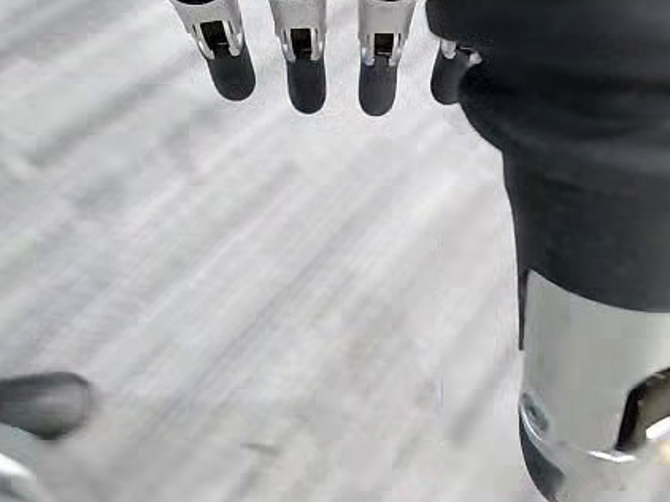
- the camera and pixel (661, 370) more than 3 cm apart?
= Yep
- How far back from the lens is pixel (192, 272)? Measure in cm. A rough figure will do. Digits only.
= 59
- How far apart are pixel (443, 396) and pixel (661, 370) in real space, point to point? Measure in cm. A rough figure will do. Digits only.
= 63
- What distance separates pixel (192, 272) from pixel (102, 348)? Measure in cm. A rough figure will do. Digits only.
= 12
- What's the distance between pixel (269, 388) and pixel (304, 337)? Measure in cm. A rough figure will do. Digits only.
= 7
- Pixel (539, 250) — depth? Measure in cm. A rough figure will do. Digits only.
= 7
